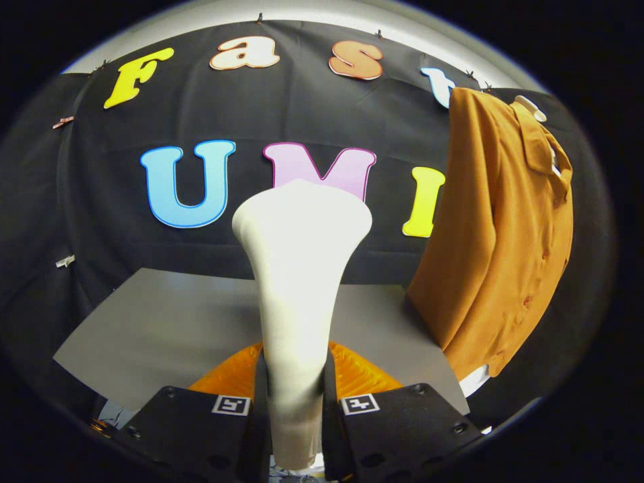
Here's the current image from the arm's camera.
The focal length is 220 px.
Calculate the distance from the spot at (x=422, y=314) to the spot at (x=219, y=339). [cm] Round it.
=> Somewhere around 29 cm.
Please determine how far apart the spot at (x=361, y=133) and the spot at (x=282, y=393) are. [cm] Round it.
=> About 75 cm, straight-line.
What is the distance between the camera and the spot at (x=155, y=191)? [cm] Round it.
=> 54 cm or so.
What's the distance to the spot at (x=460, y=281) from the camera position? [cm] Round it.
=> Estimated at 22 cm.
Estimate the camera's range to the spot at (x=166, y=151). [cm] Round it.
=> About 50 cm.
